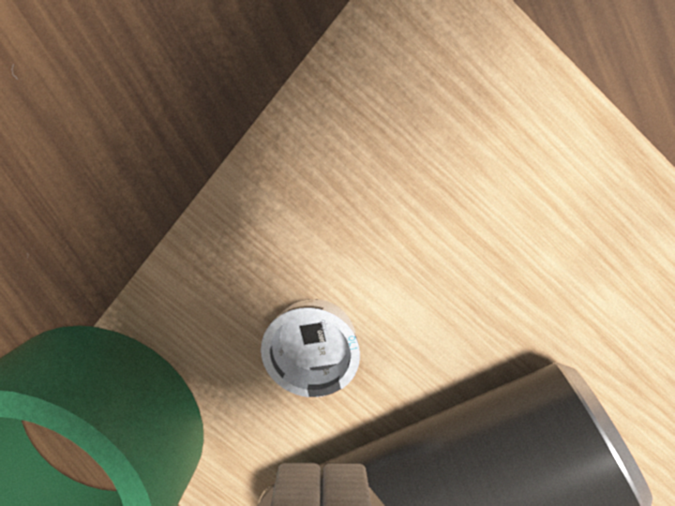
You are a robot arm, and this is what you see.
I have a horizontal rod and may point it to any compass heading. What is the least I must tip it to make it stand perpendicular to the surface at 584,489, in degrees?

76

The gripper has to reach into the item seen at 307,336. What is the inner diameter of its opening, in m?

0.03

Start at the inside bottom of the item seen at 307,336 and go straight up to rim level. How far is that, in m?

0.01

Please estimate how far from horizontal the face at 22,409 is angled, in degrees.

0

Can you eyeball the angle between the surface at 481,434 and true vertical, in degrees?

20

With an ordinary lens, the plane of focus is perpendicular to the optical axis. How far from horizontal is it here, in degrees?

18

